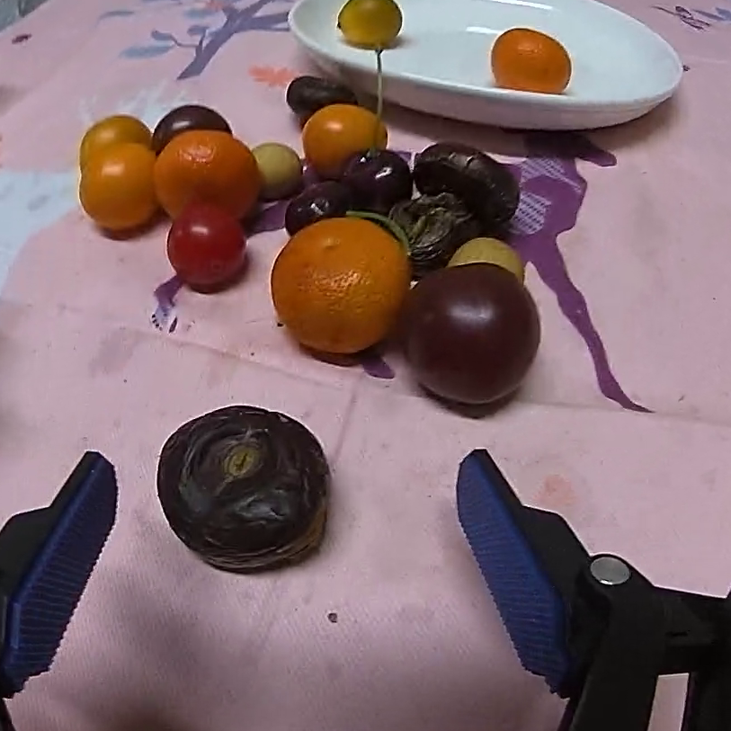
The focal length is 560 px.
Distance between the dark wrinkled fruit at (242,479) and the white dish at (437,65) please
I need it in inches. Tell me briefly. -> Looks like 11.4 inches.
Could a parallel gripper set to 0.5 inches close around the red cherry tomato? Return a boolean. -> False
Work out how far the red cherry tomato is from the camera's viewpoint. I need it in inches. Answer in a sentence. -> It's about 7.7 inches away.
